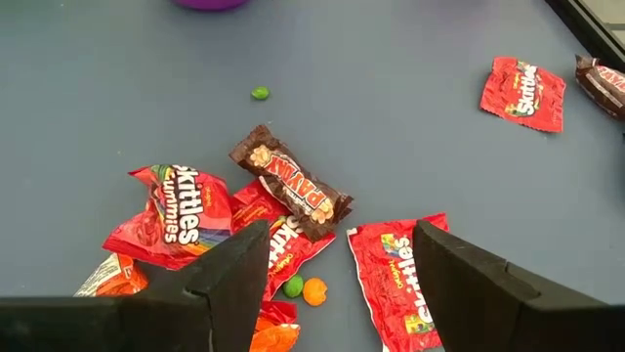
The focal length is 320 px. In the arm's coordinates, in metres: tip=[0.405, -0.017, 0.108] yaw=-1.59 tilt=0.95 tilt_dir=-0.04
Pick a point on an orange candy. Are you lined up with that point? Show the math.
Orange candy: at (315, 287)
Spot straight below the gripper: (326, 303)
Gap right in the picture ≈ -0.007 m
Gap up in the picture ≈ 0.008 m
Picture right, in the arm's axes = (cos(yaw), sin(yaw)) = (cos(-1.59), sin(-1.59)) = (-0.019, -1.000)
Picture up, in the arm's axes = (-sin(yaw), cos(yaw)) = (1.000, -0.019)
Move = gap right · picture right + gap up · picture up = -0.007 · (-0.019, -1.000) + 0.008 · (1.000, -0.019) = (0.008, 0.007) m
Goal = tip + move = (0.405, -0.017) + (0.008, 0.007) = (0.413, -0.010) m
Distance to move = √(0.008² + 0.007²) = 0.011 m
Lined up (within 0.02 m)? 0.011 < 0.02, so yes
